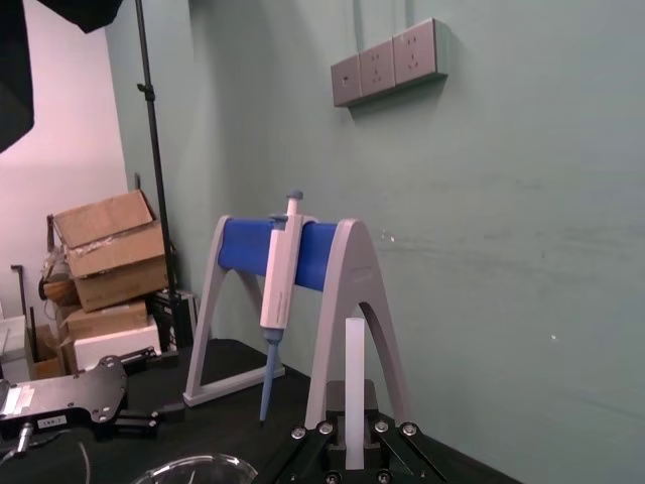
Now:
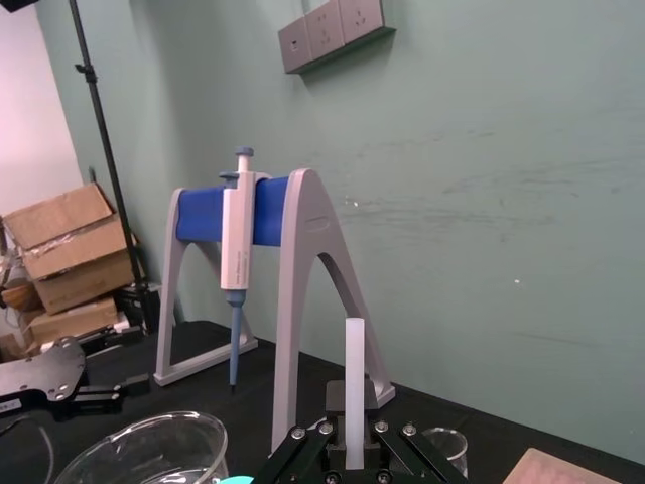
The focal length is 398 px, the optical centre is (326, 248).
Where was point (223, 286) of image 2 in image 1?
[262, 324]
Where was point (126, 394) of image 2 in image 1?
[162, 420]
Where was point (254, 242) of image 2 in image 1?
[296, 282]
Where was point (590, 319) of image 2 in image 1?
[630, 386]
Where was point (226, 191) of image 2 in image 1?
[273, 231]
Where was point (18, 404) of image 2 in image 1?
[64, 420]
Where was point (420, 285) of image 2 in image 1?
[451, 328]
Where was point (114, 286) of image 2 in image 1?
[147, 290]
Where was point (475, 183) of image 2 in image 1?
[516, 232]
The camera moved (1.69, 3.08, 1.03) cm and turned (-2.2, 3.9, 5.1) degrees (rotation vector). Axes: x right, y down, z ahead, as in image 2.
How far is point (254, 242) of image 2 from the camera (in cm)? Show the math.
Same point in image 1: (296, 282)
Lens distortion: small
Corrected for the turn = (296, 282) rotated by (2.2, -3.9, -5.1) degrees = (271, 271)
Shift in y = 271 - 242 = 29 px
Pixels from centre = 271 - 248 = 23 px
Depth = (focal length × move down - pixels from centre × move ahead) / shift = (398 × 3.08 - 23 × 1.03) / 29 = (1225.84 - 23.69) / 29 = 1202.15 / 29 = 41.5 cm
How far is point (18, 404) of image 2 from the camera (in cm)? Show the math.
Same point in image 1: (64, 420)
Lens distortion: small
Corrected for the turn = (64, 420) rotated by (2.2, -3.9, -5.1) degrees = (45, 434)
Shift in y = 434 - 404 = 30 px
Pixels from centre = 434 - 248 = 186 px
Depth = (focal length × move down - pixels from centre × move ahead) / shift = (398 × 3.08 - 186 × 1.03) / 30 = (1225.84 - 191.58) / 30 = 1034.26 / 30 = 34.5 cm
